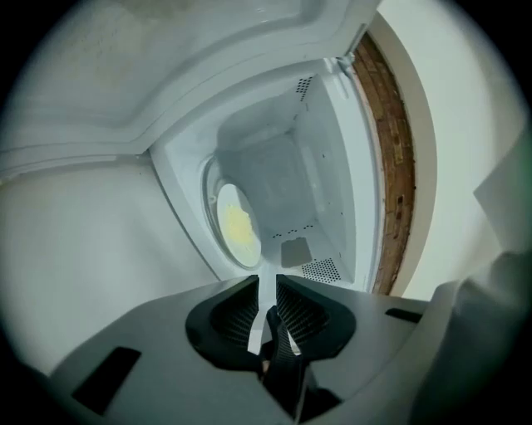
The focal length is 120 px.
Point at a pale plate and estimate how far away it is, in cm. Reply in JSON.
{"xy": [223, 199], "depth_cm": 19.4}
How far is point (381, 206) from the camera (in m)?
0.112
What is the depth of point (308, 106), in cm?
13.1
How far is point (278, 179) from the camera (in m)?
0.347
